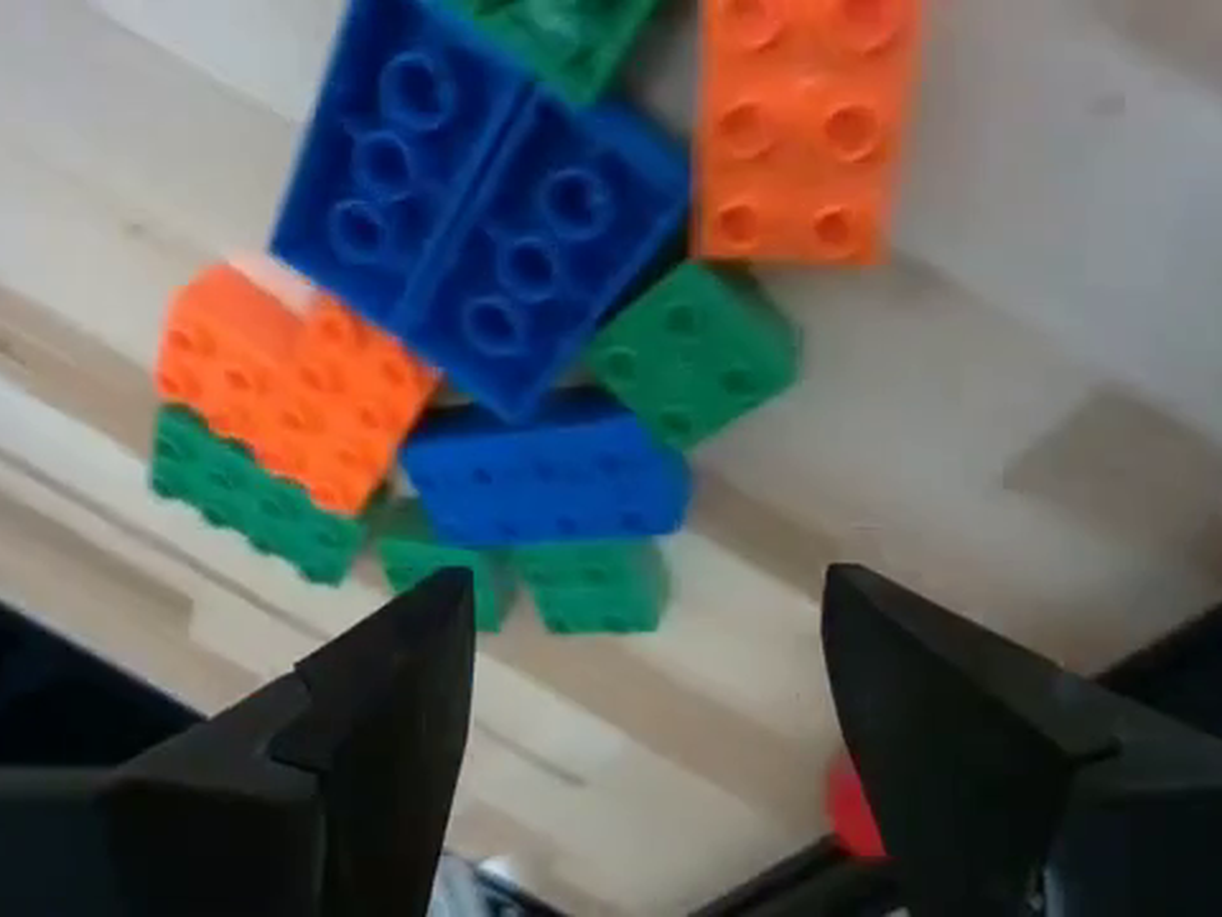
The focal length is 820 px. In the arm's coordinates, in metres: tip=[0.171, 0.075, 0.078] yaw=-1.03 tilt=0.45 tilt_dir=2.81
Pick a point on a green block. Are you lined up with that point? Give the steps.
Green block: at (693, 357)
Going straight down, the gripper lands at: (735, 378)
Gap right in the picture ≈ -0.009 m
Gap up in the picture ≈ 0.003 m
Picture right, in the arm's axes = (cos(yaw), sin(yaw)) = (cos(-1.03), sin(-1.03)) = (0.515, -0.857)
Picture up, in the arm's axes = (-sin(yaw), cos(yaw)) = (0.857, 0.515)
Move = gap right · picture right + gap up · picture up = -0.009 · (0.515, -0.857) + 0.003 · (0.857, 0.515) = (-0.002, 0.009) m
Goal = tip + move = (0.171, 0.075) + (-0.002, 0.009) = (0.169, 0.084) m
Length of the move = √((-0.002)² + 0.009²) = 0.009 m
Lined up (within 0.02 m)? 0.009 < 0.02, so yes
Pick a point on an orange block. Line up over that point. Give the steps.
Orange block: at (805, 59)
Going straight down, the gripper lands at: (735, 378)
Gap right in the picture ≈ 0.003 m
Gap up in the picture ≈ 0.056 m
Picture right, in the arm's axes = (cos(yaw), sin(yaw)) = (cos(-1.03), sin(-1.03)) = (0.515, -0.857)
Picture up, in the arm's axes = (-sin(yaw), cos(yaw)) = (0.857, 0.515)
Move = gap right · picture right + gap up · picture up = 0.003 · (0.515, -0.857) + 0.056 · (0.857, 0.515) = (0.050, 0.026) m
Goal = tip + move = (0.171, 0.075) + (0.050, 0.026) = (0.221, 0.101) m
Length of the move = √(0.050² + 0.026²) = 0.056 m
Lined up already (within 0.02 m)? 0.056 ≥ 0.02, so no
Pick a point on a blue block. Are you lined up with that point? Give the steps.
Blue block: at (563, 480)
Going straight down, the gripper lands at: (735, 378)
Gap right in the picture ≈ -0.035 m
Gap up in the picture ≈ -0.033 m
Picture right, in the arm's axes = (cos(yaw), sin(yaw)) = (cos(-1.03), sin(-1.03)) = (0.515, -0.857)
Picture up, in the arm's axes = (-sin(yaw), cos(yaw)) = (0.857, 0.515)
Move = gap right · picture right + gap up · picture up = -0.035 · (0.515, -0.857) + (-0.033) · (0.857, 0.515) = (-0.046, 0.013) m
Goal = tip + move = (0.171, 0.075) + (-0.046, 0.013) = (0.125, 0.088) m
Length of the move = √((-0.046)² + 0.013²) = 0.048 m
Lined up (within 0.02 m)? 0.048 ≥ 0.02, so no
